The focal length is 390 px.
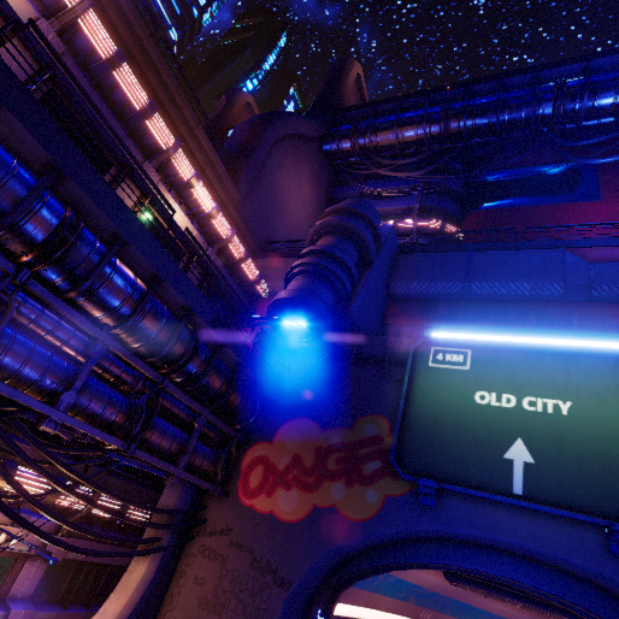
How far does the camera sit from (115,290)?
969 centimetres

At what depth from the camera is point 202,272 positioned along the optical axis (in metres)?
20.1

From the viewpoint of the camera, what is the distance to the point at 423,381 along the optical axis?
575 inches

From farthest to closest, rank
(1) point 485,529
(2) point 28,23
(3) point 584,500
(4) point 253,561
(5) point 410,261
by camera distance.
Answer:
1. (5) point 410,261
2. (4) point 253,561
3. (1) point 485,529
4. (3) point 584,500
5. (2) point 28,23

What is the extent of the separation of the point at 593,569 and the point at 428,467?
481cm

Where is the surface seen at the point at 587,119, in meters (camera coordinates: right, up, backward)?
(21.80, 14.80, -32.58)

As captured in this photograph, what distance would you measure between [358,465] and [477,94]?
33723mm

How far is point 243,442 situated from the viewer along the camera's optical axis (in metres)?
15.8

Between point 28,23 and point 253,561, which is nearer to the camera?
point 28,23

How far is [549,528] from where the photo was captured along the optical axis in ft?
36.8

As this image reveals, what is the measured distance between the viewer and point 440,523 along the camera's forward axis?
39.8 feet

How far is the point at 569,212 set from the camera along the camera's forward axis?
31.1 meters

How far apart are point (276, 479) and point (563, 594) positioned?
10.1 metres

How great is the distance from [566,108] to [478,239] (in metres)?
10.9

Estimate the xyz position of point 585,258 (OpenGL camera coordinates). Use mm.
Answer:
(12742, 2285, -18629)

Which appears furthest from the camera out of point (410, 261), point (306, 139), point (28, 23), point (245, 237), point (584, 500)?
point (306, 139)

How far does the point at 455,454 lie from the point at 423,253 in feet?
38.3

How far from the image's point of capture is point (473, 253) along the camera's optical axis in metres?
20.2

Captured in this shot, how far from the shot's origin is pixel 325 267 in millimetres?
15539

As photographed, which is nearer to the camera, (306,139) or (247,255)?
(247,255)

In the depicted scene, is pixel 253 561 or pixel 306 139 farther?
pixel 306 139

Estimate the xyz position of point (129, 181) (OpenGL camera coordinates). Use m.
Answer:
(-7.43, 5.21, -15.96)

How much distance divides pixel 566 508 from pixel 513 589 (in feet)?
21.2
